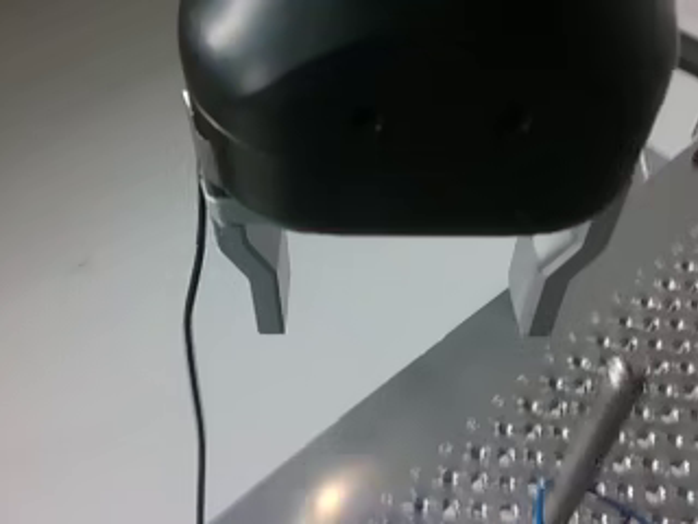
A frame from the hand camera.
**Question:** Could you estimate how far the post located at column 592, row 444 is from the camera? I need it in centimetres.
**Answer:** 21.6

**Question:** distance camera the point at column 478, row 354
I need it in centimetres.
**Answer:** 37.4

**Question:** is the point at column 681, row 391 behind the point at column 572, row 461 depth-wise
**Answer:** Yes.

